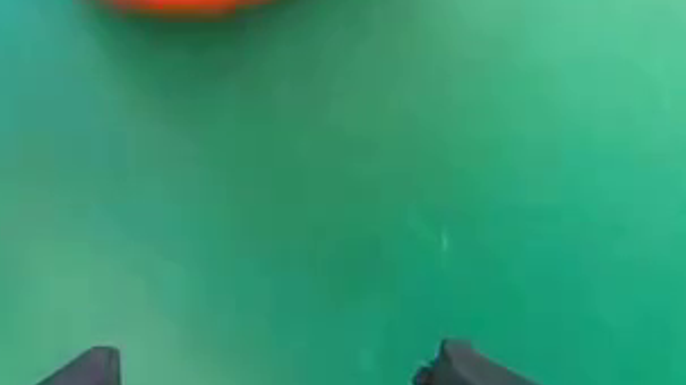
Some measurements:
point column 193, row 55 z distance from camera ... 26.0 centimetres
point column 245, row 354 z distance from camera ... 21.8 centimetres
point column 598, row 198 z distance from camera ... 23.0 centimetres
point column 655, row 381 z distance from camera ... 20.9 centimetres
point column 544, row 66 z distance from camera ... 24.8 centimetres
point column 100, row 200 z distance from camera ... 24.1 centimetres
